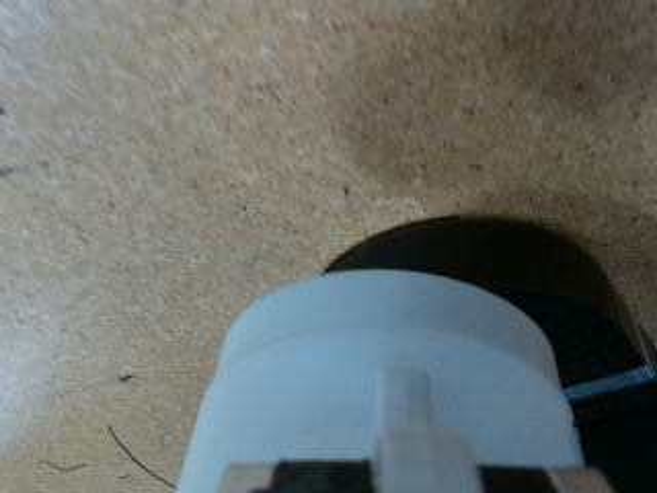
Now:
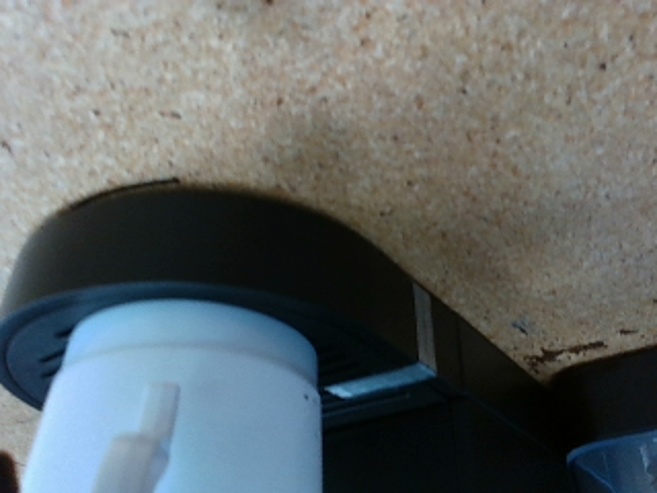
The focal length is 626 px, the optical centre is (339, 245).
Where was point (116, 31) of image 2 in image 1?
[465, 109]
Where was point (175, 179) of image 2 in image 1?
[456, 216]
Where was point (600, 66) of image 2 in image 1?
out of view
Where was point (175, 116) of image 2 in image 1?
[478, 167]
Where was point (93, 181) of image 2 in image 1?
[394, 218]
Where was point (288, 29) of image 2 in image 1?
[585, 106]
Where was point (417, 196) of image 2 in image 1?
[637, 230]
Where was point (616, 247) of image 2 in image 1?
out of view
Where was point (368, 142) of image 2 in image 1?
[613, 186]
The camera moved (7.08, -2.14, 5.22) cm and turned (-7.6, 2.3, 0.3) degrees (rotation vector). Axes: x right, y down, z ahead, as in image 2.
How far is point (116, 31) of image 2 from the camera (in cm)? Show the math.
Match in image 1: (465, 109)
Lens distortion: small
Without the rotation = (465, 109) rotated by (7.6, -2.3, -0.3) degrees = (442, 20)
Shift in x = 442 - 116 = 326 px
Pixels from centre = 442 - 339 = 103 px
Depth = (focal length * move right - pixels from centre * move ahead) / shift = (626 * 7.08 - 103 * 5.22) / 326 = (4432.08 - 537.66) / 326 = 3894.42 / 326 = 11.9 cm
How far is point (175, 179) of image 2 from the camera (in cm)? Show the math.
Match in image 1: (456, 216)
Lens distortion: small
Without the rotation = (456, 216) rotated by (7.6, -2.3, -0.3) degrees = (431, 132)
Shift in x = 431 - 175 = 256 px
Pixels from centre = 431 - 339 = 92 px
Depth = (focal length * move right - pixels from centre * move ahead) / shift = (626 * 7.08 - 92 * 5.22) / 256 = (4432.08 - 480.24) / 256 = 3951.84 / 256 = 15.4 cm
